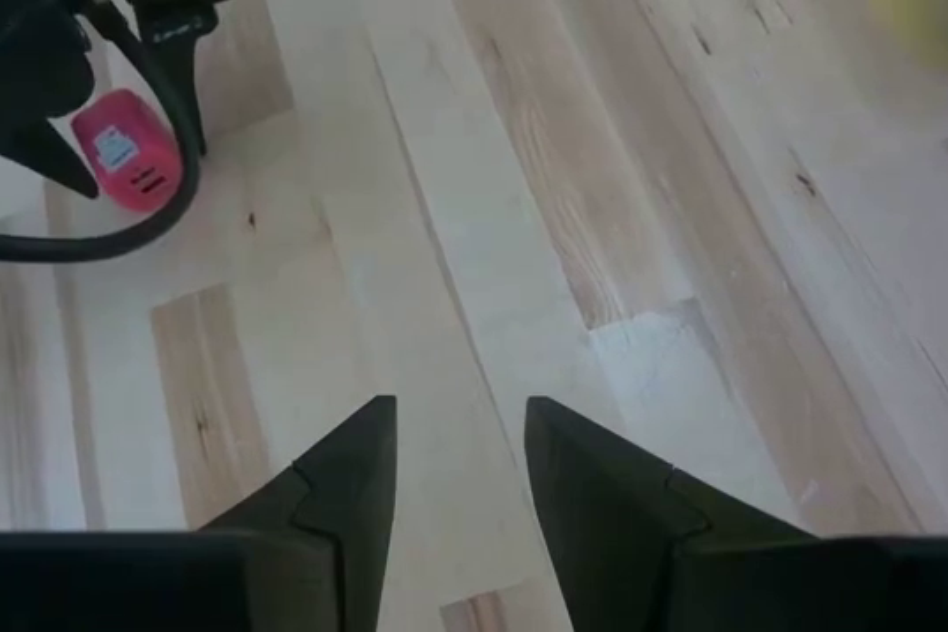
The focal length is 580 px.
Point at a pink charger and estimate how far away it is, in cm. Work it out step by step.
Location: (129, 147)
Edge pixels: (94, 170), (170, 132)
Size in the image = √((170 − 94)² + (170 − 132)²) = 85 px
Real size ≈ 3.6 cm
Distance = focal length × real size / size in the image = 580 × 3.6 / 85 = 24.6 cm
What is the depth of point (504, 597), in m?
0.21
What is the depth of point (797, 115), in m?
0.24
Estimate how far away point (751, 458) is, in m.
0.21
